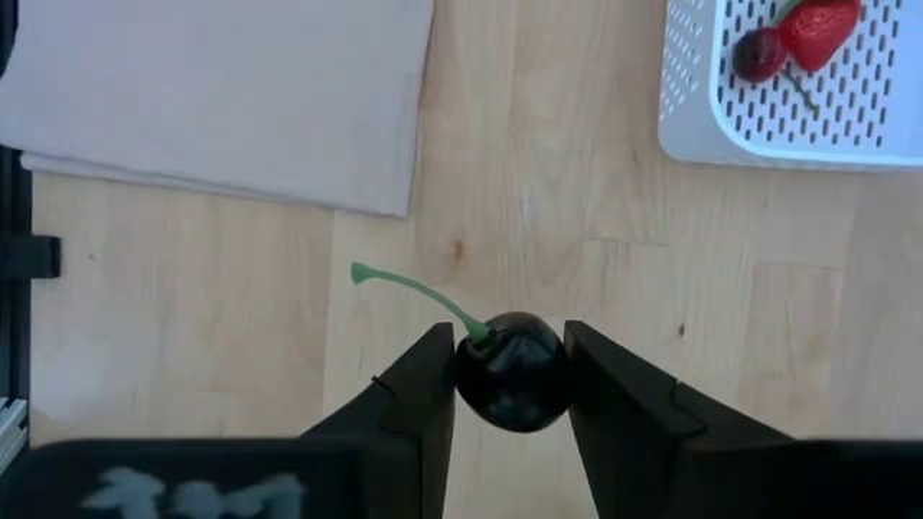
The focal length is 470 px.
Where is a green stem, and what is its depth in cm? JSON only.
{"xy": [482, 329], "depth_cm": 9.9}
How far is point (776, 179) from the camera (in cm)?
24.6
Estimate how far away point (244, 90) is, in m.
0.258
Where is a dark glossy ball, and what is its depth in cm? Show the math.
Position in the image: (514, 366)
Edge pixels: (473, 408), (561, 340)
Apparent size = √((561 − 473)² + (408 − 340)²) = 111 px
True size ≈ 2.3 cm
Depth = focal length × true size ÷ apparent size = 470 × 2.3 ÷ 111 = 9.7 cm
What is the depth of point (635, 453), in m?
0.068
